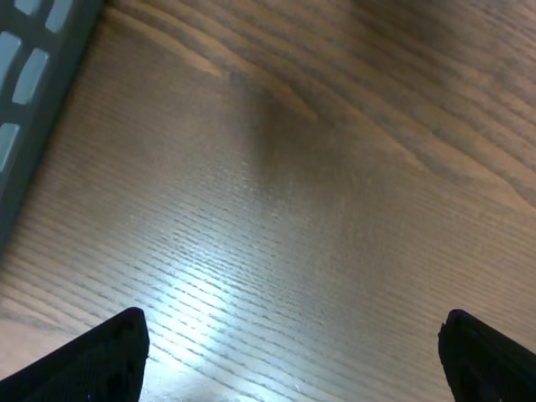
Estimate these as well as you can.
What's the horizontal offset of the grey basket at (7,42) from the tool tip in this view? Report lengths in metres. left: 0.110
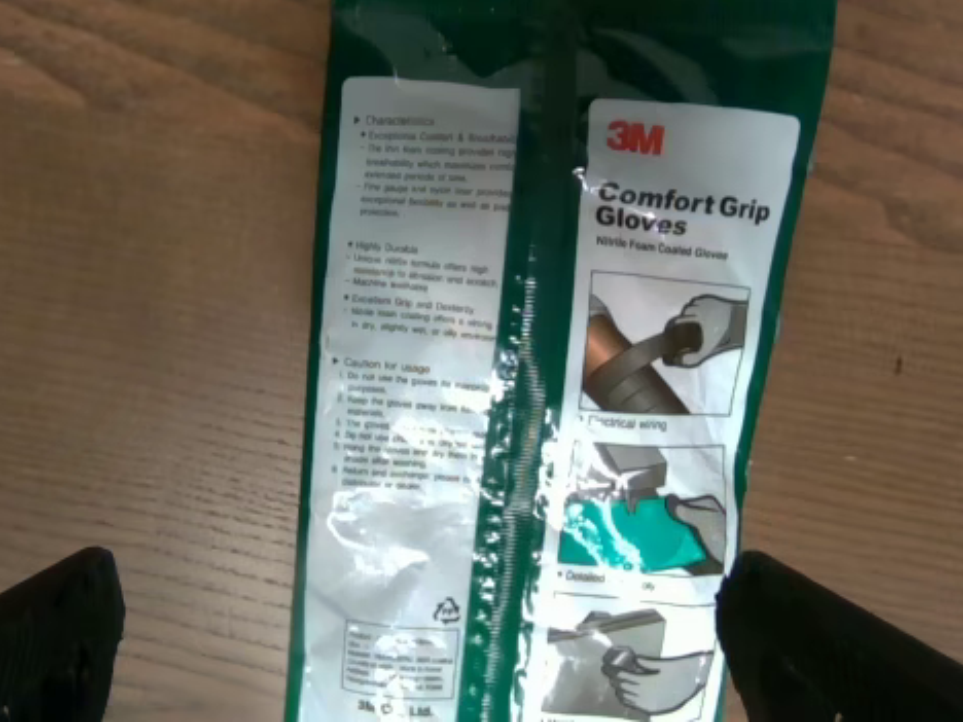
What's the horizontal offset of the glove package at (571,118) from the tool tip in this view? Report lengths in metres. right: 0.043
